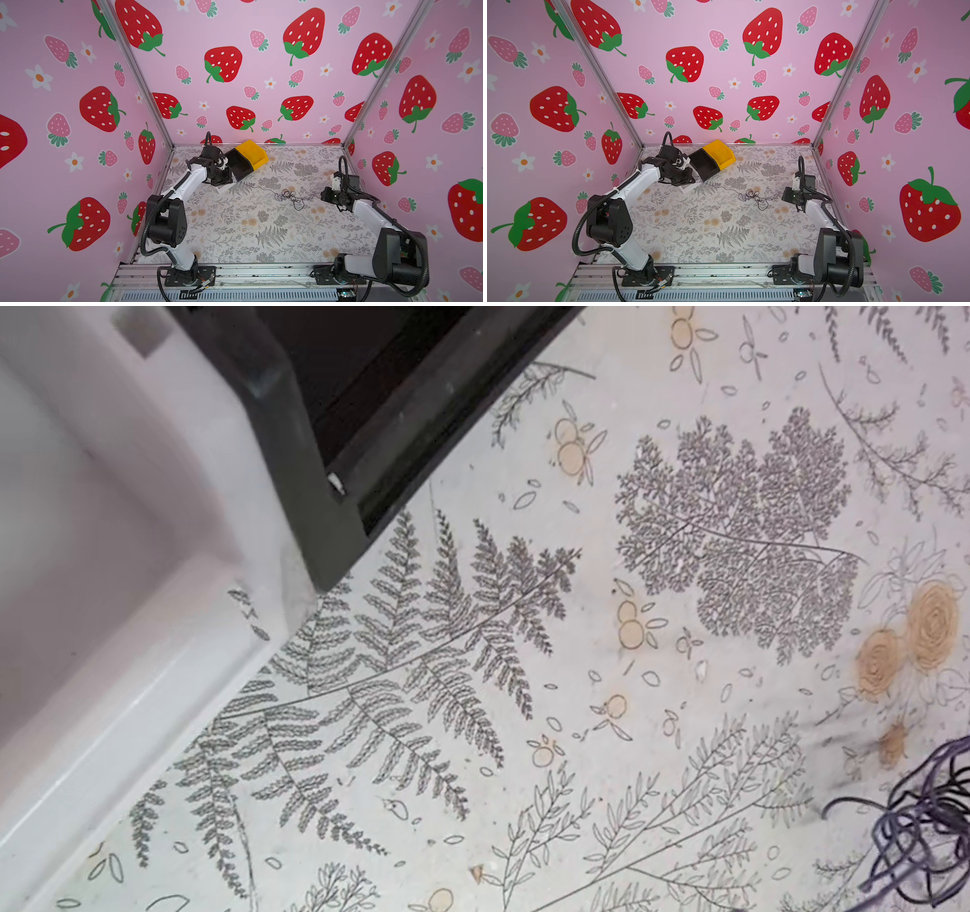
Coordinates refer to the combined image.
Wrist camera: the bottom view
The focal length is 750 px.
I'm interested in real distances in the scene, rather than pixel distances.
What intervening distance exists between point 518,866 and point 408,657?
0.079 metres

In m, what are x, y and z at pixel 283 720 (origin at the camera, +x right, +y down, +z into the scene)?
(-0.057, 0.030, 0.205)

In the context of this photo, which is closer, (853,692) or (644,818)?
(644,818)

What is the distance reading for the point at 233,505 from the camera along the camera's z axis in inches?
5.30

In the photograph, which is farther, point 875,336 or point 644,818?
point 875,336

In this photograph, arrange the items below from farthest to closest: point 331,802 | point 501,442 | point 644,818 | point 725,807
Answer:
point 725,807 > point 644,818 > point 501,442 > point 331,802

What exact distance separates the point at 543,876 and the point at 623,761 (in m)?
0.049

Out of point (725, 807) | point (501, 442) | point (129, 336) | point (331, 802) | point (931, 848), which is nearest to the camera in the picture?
point (129, 336)

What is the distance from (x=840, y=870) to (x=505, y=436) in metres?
0.241

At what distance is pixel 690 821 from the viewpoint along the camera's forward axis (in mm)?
285

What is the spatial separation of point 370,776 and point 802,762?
0.196m

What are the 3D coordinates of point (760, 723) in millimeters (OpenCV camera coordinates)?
(110, 46, 302)

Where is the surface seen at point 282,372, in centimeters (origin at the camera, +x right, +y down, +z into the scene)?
(-3.3, -3.4, 12.6)

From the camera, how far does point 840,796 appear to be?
330 mm

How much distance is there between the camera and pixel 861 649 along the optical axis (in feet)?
1.091

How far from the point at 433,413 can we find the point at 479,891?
0.140 metres

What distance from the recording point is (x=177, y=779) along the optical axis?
0.624 feet

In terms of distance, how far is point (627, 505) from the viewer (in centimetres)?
26.5

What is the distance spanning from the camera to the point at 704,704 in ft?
0.938

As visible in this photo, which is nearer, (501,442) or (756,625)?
(501,442)

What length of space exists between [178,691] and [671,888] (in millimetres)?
206

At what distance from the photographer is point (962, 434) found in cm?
36.2

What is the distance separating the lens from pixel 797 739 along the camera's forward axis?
31.3 cm
